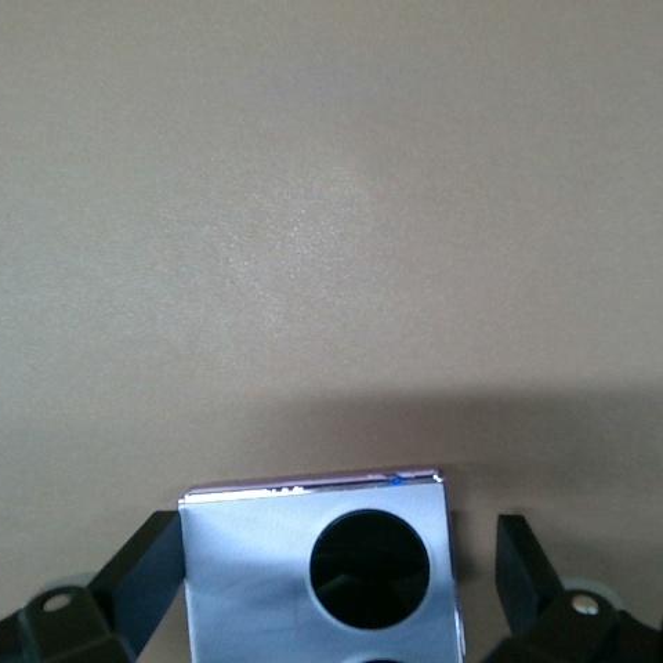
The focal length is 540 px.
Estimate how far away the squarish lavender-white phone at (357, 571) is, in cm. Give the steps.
Actual span ≈ 7.3 cm
Edges: (185, 585), (451, 564)
Span in pixels = √((451 - 185)² + (585 - 564)²) = 267 px
Distance = focal length × actual span / span in pixels = 540 × 7.3 / 267 = 14.8 cm
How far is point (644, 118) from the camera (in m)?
0.16
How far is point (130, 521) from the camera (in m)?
0.17
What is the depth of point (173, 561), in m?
0.14
